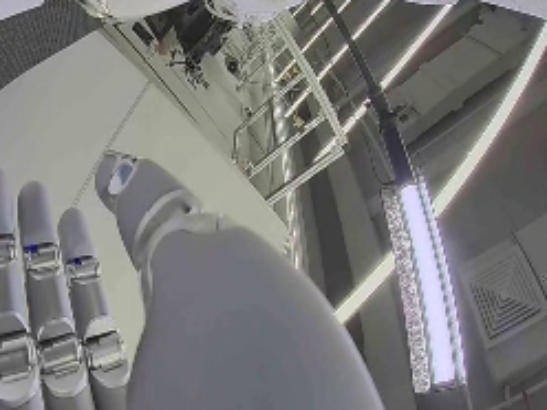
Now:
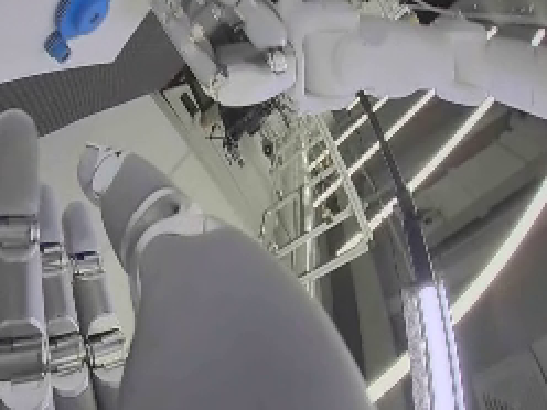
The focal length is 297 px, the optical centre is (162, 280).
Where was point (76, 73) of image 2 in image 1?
[2, 27]
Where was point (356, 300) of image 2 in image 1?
[336, 205]
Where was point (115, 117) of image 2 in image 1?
[66, 64]
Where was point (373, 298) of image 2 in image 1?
[353, 200]
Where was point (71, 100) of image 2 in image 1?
[4, 57]
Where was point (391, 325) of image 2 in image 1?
[373, 224]
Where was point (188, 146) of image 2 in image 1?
[147, 78]
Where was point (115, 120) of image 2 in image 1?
[66, 66]
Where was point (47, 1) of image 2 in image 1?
out of view
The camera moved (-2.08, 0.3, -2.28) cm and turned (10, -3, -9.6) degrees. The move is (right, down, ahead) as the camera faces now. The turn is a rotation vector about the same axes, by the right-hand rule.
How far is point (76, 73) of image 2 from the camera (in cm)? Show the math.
Match in image 1: (2, 27)
Lens distortion: too large to triangulate
Estimated depth ≈ 32.6 cm
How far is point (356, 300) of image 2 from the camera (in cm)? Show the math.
Match in image 1: (336, 205)
Lens distortion: too large to triangulate
Estimated depth ≈ 242.5 cm
